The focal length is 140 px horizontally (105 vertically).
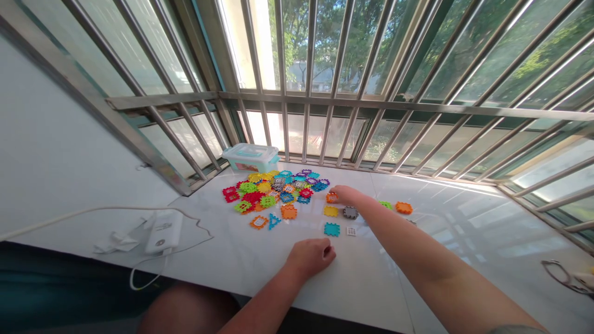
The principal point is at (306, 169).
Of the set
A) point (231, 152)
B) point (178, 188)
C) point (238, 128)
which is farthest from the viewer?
point (238, 128)

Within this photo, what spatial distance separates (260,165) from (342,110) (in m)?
0.501

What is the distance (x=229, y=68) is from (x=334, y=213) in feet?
2.688

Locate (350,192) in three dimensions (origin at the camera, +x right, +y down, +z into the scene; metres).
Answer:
(0.139, 0.095, 0.456)

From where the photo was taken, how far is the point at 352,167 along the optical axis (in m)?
0.813

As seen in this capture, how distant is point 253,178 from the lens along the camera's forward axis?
691 millimetres

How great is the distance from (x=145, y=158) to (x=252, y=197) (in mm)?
374

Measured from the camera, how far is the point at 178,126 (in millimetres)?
1300

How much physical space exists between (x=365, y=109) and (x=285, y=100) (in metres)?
0.342

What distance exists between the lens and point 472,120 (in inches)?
35.81

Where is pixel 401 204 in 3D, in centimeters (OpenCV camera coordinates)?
(38.7, 19.0, 58.0)

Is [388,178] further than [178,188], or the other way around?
[388,178]

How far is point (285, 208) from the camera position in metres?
0.548

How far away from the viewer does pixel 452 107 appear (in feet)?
1.646

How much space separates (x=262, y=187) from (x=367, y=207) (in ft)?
1.440

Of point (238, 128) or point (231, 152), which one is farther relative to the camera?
point (238, 128)

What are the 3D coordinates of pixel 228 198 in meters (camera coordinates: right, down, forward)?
(-0.319, 0.158, 0.590)

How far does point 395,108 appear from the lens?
53.3cm

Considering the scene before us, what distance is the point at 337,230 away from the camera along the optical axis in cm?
48.1

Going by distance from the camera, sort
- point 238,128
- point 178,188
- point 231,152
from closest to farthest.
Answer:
point 178,188, point 231,152, point 238,128

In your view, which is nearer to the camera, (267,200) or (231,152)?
(267,200)

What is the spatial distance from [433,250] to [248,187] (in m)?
0.620

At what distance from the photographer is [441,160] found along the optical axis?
0.864m
